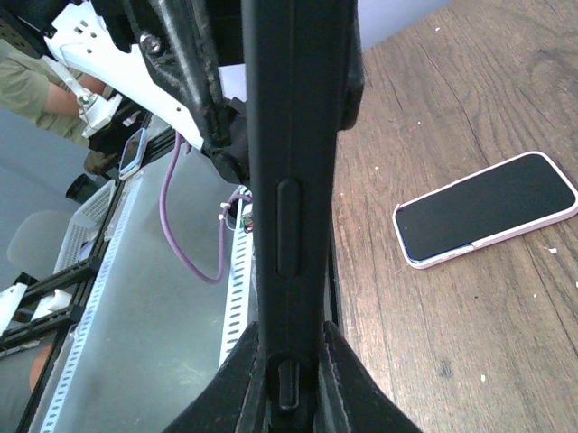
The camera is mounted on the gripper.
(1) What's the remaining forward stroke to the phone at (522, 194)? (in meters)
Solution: Around 0.226m.
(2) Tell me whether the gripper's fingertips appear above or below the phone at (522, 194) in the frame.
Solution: Below.
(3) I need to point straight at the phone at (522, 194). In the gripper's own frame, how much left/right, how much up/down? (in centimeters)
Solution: Right 20.8cm, then down 4.4cm.
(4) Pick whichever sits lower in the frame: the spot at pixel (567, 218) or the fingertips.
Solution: The fingertips.
